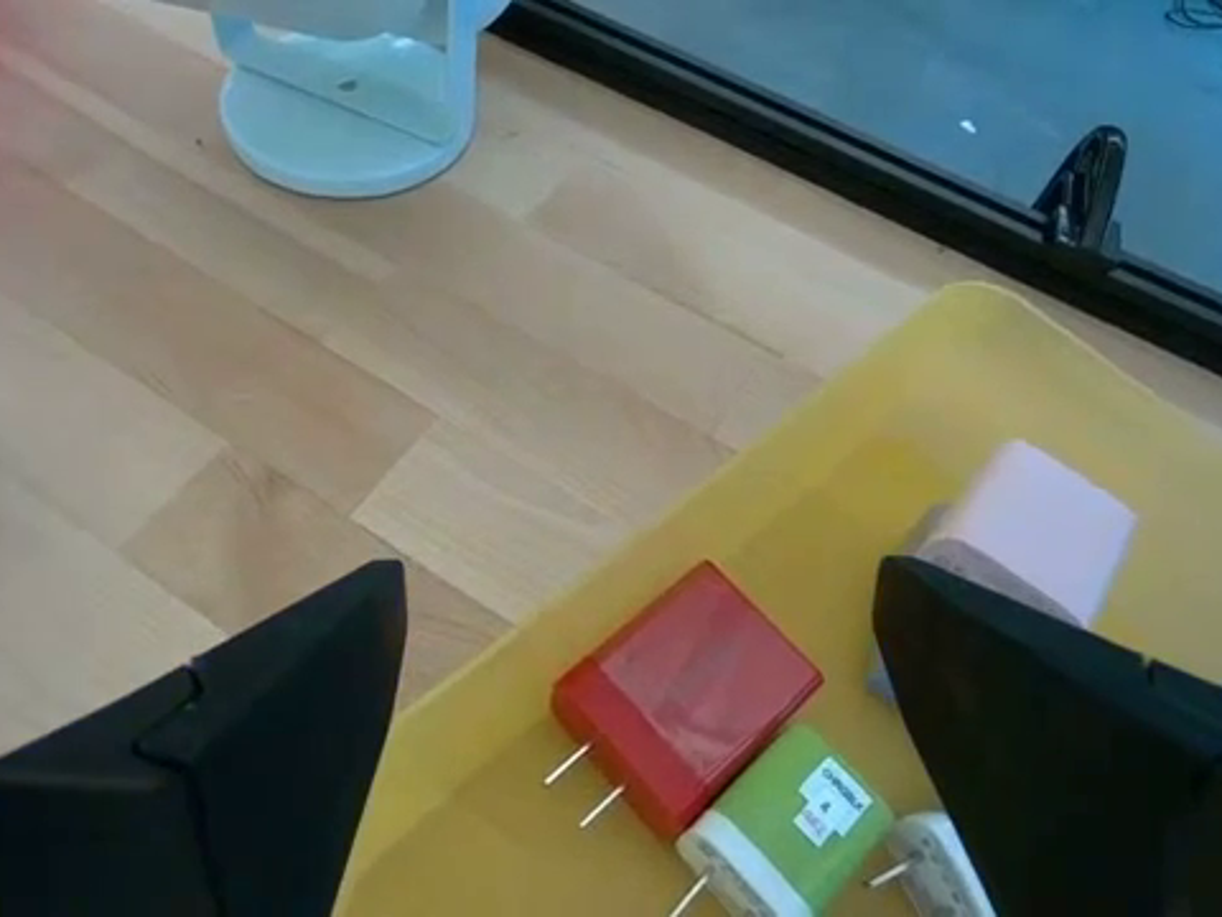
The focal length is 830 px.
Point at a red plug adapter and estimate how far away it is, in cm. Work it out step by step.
Pixel: (675, 701)
Endpoints: (599, 648), (732, 781)
Apparent size = √((732 − 599)² + (781 − 648)²) = 188 px
Actual size ≈ 4.5 cm
Distance = focal length × actual size ÷ apparent size = 830 × 4.5 ÷ 188 = 19.9 cm
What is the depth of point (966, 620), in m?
0.086
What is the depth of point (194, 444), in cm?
26.1
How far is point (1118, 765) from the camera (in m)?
0.065
